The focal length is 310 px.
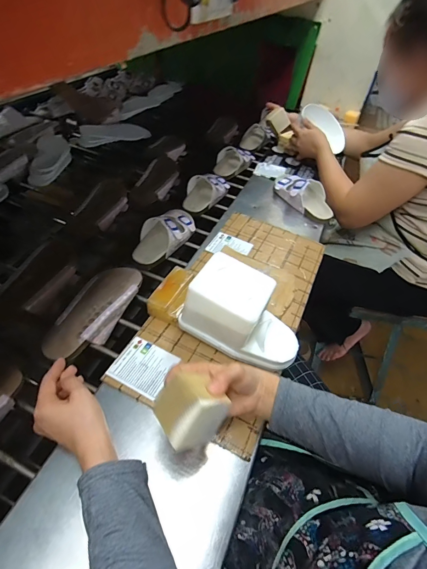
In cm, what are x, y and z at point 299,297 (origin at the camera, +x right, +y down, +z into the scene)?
(16.6, 2.4, 60.6)

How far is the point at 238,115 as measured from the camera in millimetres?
1583

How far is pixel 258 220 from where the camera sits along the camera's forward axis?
77.4cm

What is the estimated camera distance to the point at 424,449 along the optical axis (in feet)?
1.10

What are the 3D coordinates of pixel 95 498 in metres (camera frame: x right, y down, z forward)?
(-0.120, 0.217, 0.318)

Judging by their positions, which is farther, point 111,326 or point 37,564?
point 111,326

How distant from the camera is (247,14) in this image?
0.54 metres

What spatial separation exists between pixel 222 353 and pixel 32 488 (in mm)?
292

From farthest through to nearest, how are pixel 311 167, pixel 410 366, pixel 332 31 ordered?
pixel 410 366, pixel 332 31, pixel 311 167

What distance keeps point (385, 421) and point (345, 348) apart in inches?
34.87

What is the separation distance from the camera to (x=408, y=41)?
27.71 inches

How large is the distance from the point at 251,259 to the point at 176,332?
0.802ft

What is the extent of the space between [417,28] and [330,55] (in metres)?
0.66

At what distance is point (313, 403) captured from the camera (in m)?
0.38

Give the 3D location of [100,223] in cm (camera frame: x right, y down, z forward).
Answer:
(-27.0, -14.5, 74.8)

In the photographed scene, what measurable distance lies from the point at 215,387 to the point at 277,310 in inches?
10.68

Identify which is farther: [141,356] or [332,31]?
[332,31]

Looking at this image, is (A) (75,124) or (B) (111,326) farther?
(A) (75,124)

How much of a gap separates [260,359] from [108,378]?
227mm

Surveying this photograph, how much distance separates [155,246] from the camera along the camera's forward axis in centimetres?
71.4

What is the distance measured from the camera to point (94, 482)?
12.79 inches

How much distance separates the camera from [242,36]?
1322mm

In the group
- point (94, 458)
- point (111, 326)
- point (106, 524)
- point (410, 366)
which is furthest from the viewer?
point (410, 366)
